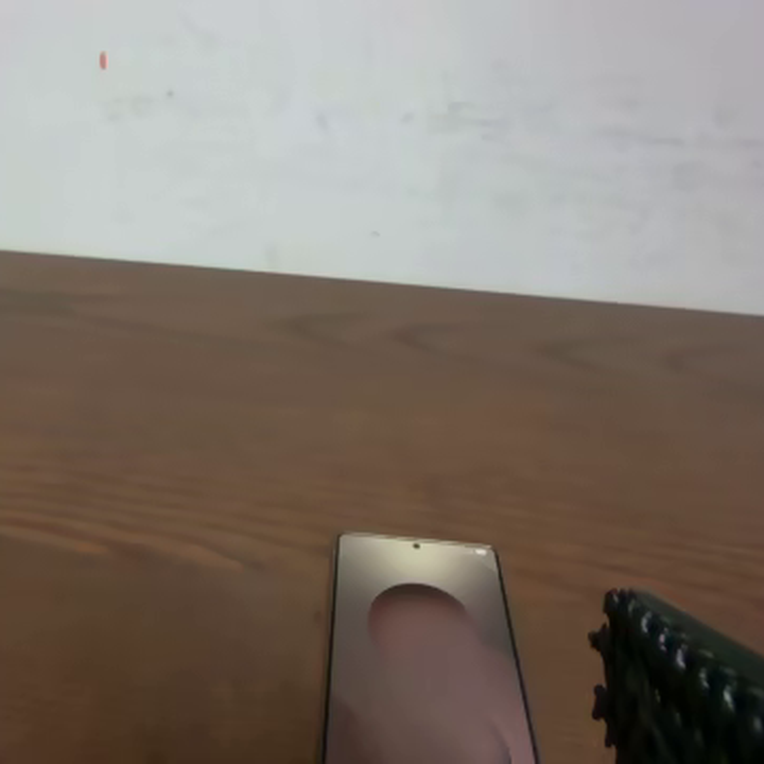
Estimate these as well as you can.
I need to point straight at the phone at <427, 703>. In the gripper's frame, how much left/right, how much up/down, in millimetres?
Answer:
It's 57 mm to the right and 158 mm down.
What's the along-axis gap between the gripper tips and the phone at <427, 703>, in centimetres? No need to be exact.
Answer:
Around 12 cm to go.
